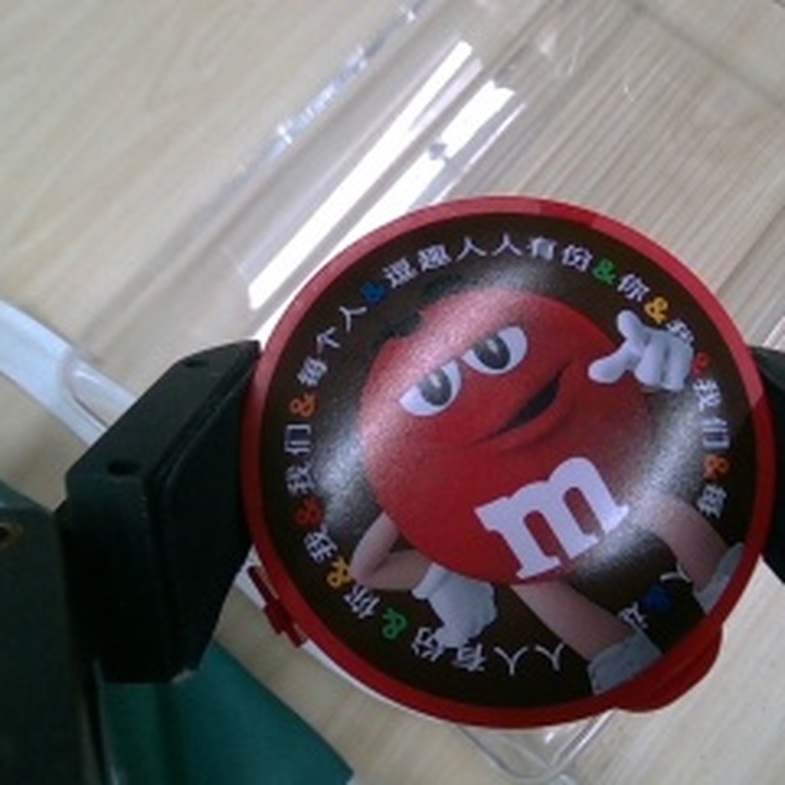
**Hey, how wide's the round red candy tin? A rough figure will do.**
Somewhere near 0.06 meters.

**Estimate the camera's range to the round red candy tin. A rough figure will do.**
Estimated at 0.08 meters.

